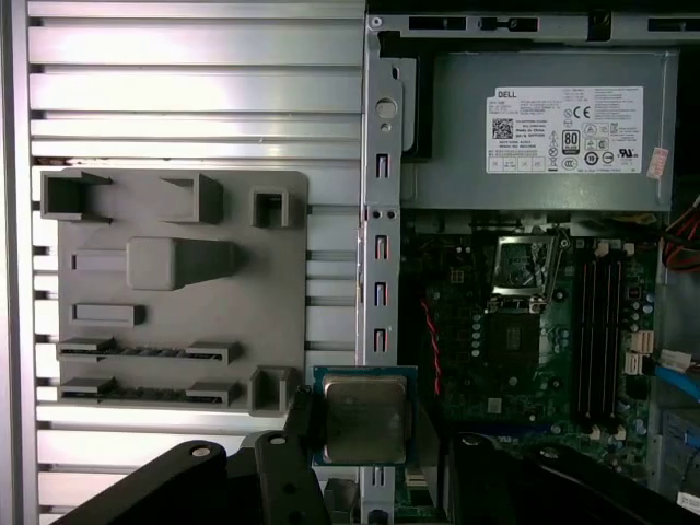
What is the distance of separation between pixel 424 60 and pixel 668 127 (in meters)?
0.126

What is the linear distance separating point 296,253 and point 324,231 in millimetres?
30

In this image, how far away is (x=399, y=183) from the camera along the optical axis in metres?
0.202

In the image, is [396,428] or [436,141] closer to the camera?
[396,428]

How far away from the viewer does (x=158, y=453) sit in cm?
38.9

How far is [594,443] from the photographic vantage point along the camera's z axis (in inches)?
14.34

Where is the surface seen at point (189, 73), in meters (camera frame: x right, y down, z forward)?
(-0.137, -0.171, 0.373)

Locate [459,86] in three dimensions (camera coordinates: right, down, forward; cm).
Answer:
(5.5, -9.1, 21.3)

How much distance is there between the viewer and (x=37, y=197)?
380 mm

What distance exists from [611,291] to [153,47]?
439 mm

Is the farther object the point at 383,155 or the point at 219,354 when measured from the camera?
the point at 219,354

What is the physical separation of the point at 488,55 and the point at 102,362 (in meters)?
0.381

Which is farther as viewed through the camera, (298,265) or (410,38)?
(298,265)

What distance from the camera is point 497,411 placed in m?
0.365

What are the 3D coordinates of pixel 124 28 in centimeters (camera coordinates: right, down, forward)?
(-19.4, -21.0, 37.2)

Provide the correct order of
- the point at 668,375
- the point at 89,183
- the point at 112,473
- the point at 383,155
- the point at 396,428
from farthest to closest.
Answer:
the point at 112,473 → the point at 89,183 → the point at 668,375 → the point at 383,155 → the point at 396,428

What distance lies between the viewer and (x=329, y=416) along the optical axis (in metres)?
0.152

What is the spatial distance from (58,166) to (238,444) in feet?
0.963

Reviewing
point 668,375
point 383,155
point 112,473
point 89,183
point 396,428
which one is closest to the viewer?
point 396,428

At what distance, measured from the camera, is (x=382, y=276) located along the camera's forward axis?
203 mm

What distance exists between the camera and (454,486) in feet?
0.306

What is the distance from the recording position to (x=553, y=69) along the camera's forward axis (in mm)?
212

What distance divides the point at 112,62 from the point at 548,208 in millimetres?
376
